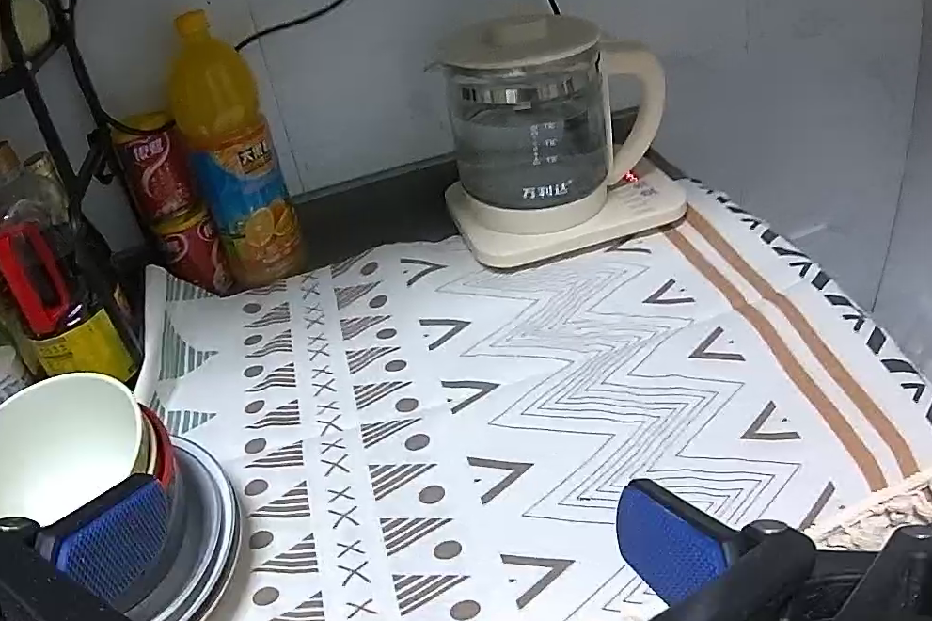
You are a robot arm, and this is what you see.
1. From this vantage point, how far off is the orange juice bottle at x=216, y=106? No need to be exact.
around 60 cm
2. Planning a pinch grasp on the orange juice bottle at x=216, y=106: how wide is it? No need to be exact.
around 8 cm
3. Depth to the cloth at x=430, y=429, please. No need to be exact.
around 50 cm
